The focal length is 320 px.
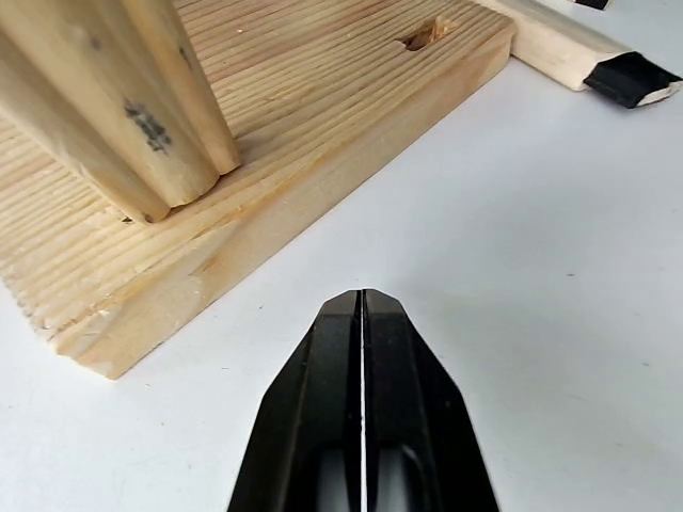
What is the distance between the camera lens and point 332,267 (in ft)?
0.465

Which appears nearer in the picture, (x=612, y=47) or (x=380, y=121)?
(x=380, y=121)

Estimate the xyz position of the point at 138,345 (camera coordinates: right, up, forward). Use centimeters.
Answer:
(-8.1, -2.5, 12.2)

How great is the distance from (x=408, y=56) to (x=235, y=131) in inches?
4.06

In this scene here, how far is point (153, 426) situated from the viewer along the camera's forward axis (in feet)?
0.375

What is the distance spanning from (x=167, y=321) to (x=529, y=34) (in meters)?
0.257

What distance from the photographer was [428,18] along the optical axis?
19.6cm

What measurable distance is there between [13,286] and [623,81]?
0.963ft

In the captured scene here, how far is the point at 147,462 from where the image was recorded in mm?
109

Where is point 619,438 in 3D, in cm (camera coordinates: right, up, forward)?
(9.1, -5.5, 11.0)

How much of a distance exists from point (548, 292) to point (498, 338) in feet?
0.106

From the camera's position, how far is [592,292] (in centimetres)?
13.5

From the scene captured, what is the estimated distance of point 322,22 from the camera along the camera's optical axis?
0.619ft

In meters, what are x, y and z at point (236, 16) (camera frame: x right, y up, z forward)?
(-0.068, 0.153, 0.189)

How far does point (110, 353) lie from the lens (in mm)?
115

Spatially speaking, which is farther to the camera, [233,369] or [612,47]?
[612,47]

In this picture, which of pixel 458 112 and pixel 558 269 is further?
pixel 458 112

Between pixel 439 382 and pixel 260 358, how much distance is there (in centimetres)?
8.3

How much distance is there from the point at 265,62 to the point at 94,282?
134mm

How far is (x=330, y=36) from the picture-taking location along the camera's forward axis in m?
0.182

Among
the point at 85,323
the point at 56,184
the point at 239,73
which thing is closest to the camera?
the point at 85,323

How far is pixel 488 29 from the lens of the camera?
191 mm

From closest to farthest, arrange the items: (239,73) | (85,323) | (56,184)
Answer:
(85,323) < (56,184) < (239,73)
